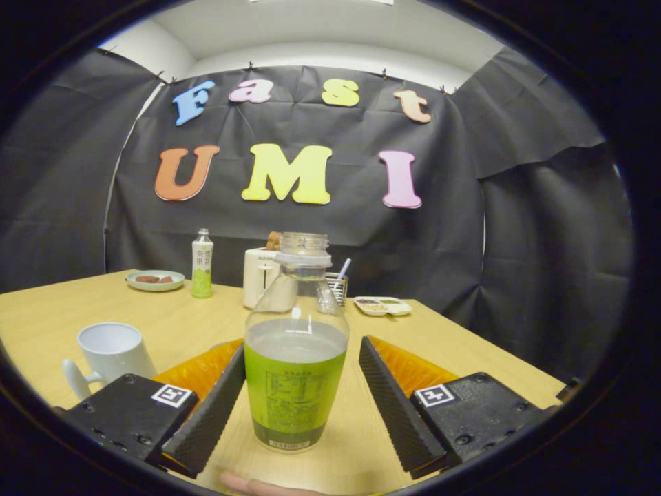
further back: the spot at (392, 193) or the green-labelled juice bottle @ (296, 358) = spot at (392, 193)
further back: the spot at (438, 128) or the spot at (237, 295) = spot at (438, 128)
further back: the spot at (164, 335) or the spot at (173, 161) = spot at (173, 161)
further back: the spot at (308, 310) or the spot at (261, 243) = spot at (261, 243)
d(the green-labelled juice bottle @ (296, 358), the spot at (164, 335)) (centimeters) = 33.6
